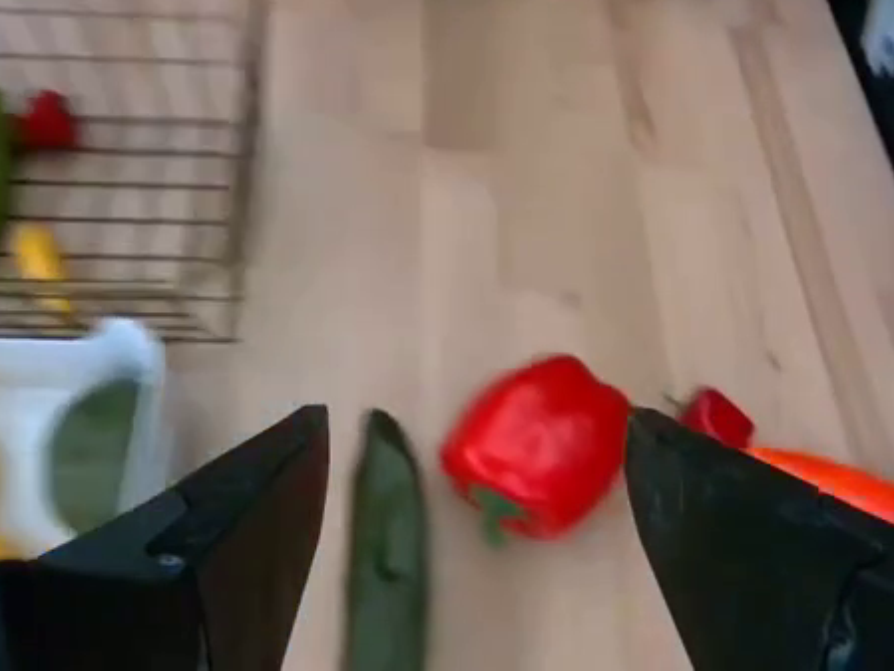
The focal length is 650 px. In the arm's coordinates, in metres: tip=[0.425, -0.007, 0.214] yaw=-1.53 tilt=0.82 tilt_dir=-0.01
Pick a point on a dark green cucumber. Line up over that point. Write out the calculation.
Dark green cucumber: pixel (387, 540)
Spot straight below the gripper: (428, 563)
Offset right in the image ≈ -0.019 m
Offset up in the image ≈ 0.010 m
Image right, in the arm's axes = (cos(yaw), sin(yaw)) = (cos(-1.53), sin(-1.53)) = (0.041, -0.999)
Image up, in the arm's axes = (-sin(yaw), cos(yaw)) = (0.999, 0.041)
Move = offset right × image right + offset up × image up = -0.019 × (0.041, -0.999) + 0.010 × (0.999, 0.041) = (0.009, 0.019) m
Goal = tip + move = (0.425, -0.007) + (0.009, 0.019) = (0.434, 0.012) m
Length of the move = √(0.009² + 0.019²) = 0.021 m
Already lined up (within 0.02 m)? 0.021 ≥ 0.02, so no
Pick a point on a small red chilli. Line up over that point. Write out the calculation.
Small red chilli: pixel (715, 417)
Spot straight below the gripper: (428, 563)
Offset right in the image ≈ 0.148 m
Offset up in the image ≈ 0.072 m
Image right, in the arm's axes = (cos(yaw), sin(yaw)) = (cos(-1.53), sin(-1.53)) = (0.041, -0.999)
Image up, in the arm's axes = (-sin(yaw), cos(yaw)) = (0.999, 0.041)
Move = offset right × image right + offset up × image up = 0.148 × (0.041, -0.999) + 0.072 × (0.999, 0.041) = (0.078, -0.145) m
Goal = tip + move = (0.425, -0.007) + (0.078, -0.145) = (0.503, -0.152) m
Length of the move = √(0.078² + (-0.145)²) = 0.165 m
Already lined up (within 0.02 m)? 0.165 ≥ 0.02, so no
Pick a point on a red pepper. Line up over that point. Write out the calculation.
Red pepper: pixel (540, 439)
Spot straight below the gripper: (428, 563)
Offset right in the image ≈ 0.045 m
Offset up in the image ≈ 0.046 m
Image right, in the arm's axes = (cos(yaw), sin(yaw)) = (cos(-1.53), sin(-1.53)) = (0.041, -0.999)
Image up, in the arm's axes = (-sin(yaw), cos(yaw)) = (0.999, 0.041)
Move = offset right × image right + offset up × image up = 0.045 × (0.041, -0.999) + 0.046 × (0.999, 0.041) = (0.048, -0.043) m
Goal = tip + move = (0.425, -0.007) + (0.048, -0.043) = (0.473, -0.050) m
Length of the move = √(0.048² + (-0.043)²) = 0.064 m
Already lined up (within 0.02 m)? 0.064 ≥ 0.02, so no
